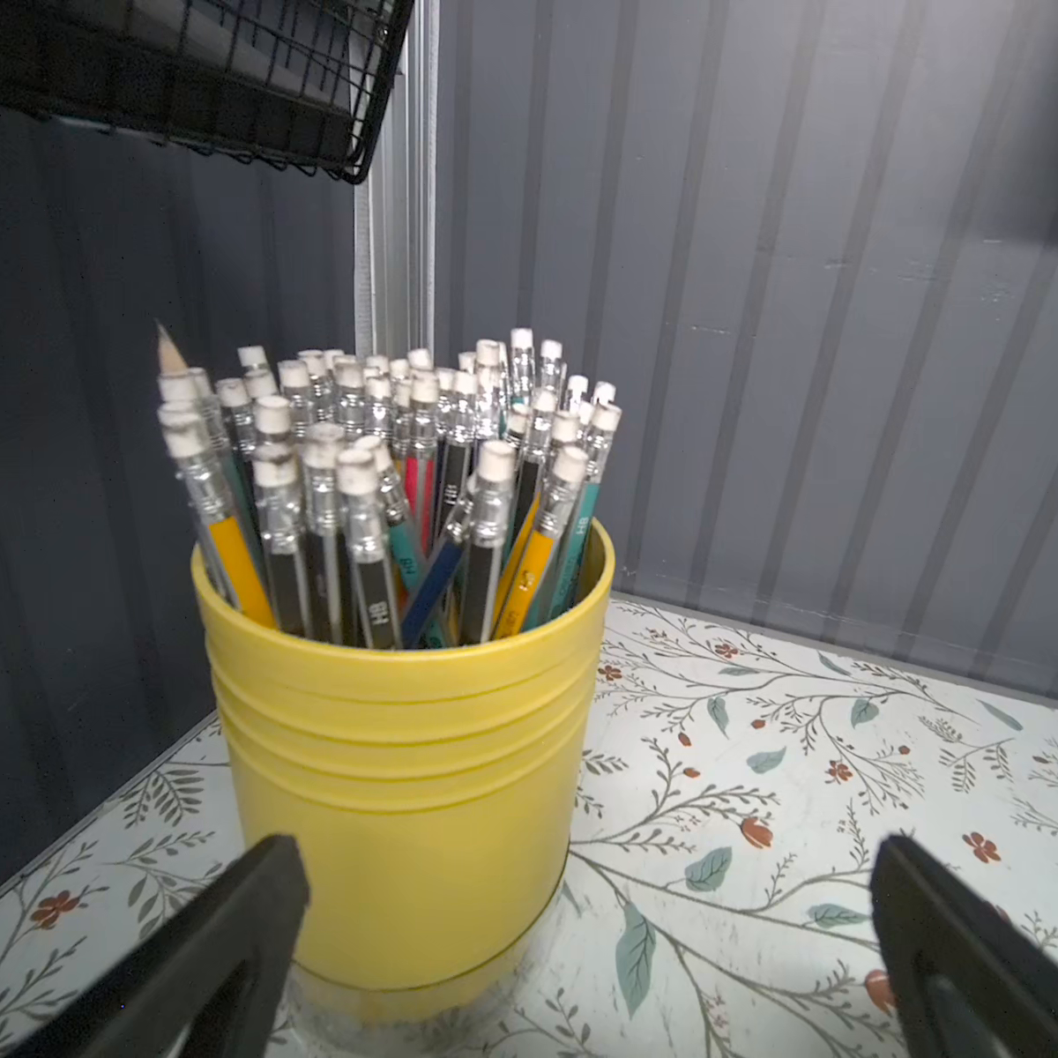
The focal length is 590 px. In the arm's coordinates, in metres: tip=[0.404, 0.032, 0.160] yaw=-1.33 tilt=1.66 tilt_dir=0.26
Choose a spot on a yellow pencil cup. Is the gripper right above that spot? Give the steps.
Yellow pencil cup: at (407, 731)
Where the gripper would land: below the image
Offset right in the image ≈ -0.038 m
Offset up in the image ≈ 0.038 m
Image right, in the arm's axes = (cos(yaw), sin(yaw)) = (cos(-1.33), sin(-1.33)) = (0.238, -0.971)
Image up, in the arm's axes = (-sin(yaw), cos(yaw)) = (0.971, 0.238)
Move = offset right × image right + offset up × image up = -0.038 × (0.238, -0.971) + 0.038 × (0.971, 0.238) = (0.028, 0.046) m
Target = tip + move = (0.404, 0.032) + (0.028, 0.046) = (0.432, 0.078) m
Distance to move = √(0.028² + 0.046²) = 0.054 m
Lined up (within 0.02 m)? 0.054 ≥ 0.02, so no
